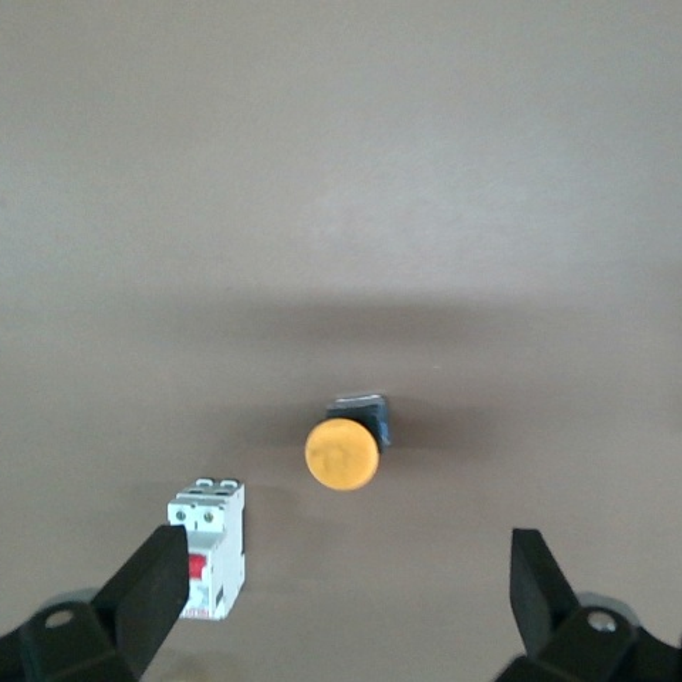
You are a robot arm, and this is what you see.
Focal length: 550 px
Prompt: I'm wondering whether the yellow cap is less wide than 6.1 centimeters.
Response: yes

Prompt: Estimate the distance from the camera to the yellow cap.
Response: 29.0 centimeters

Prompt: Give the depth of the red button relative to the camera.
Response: 31.7 centimeters

